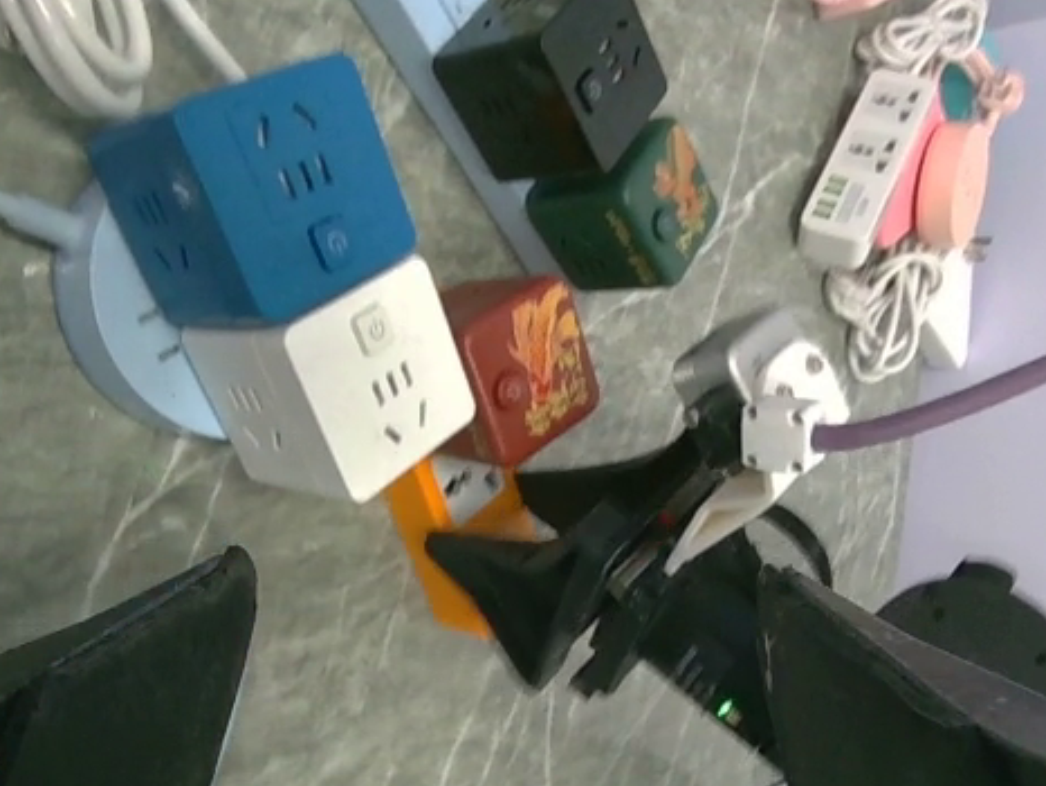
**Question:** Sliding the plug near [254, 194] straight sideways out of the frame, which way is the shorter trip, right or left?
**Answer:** left

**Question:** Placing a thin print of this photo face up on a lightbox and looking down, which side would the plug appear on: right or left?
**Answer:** left

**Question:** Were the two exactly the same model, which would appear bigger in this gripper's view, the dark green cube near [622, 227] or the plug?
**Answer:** the plug

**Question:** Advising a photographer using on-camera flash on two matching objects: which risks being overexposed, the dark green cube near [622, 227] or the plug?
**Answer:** the plug

